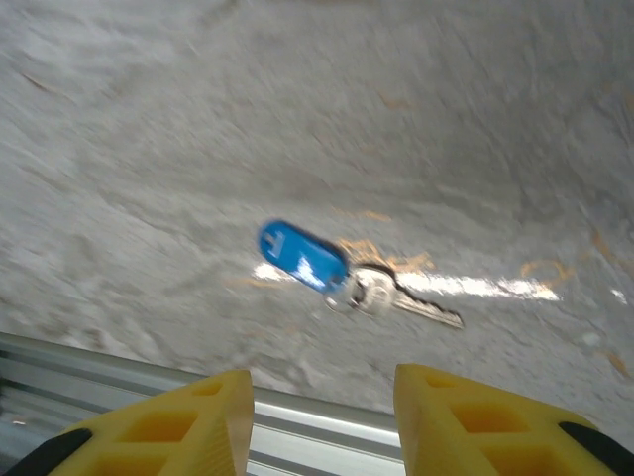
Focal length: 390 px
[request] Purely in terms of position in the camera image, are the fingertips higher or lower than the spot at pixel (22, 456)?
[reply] higher
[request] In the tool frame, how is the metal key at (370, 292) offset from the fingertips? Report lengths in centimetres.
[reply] right 2.4, down 2.8 and forward 8.3
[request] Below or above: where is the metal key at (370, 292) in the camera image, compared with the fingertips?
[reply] above
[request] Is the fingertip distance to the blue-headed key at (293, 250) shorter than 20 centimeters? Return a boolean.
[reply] true
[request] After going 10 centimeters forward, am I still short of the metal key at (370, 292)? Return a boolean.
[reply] false
